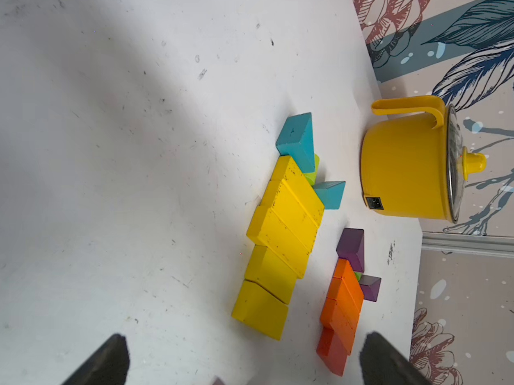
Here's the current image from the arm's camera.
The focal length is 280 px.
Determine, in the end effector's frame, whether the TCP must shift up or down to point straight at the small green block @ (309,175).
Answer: down
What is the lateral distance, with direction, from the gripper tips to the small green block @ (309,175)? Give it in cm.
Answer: 7.3 to the right
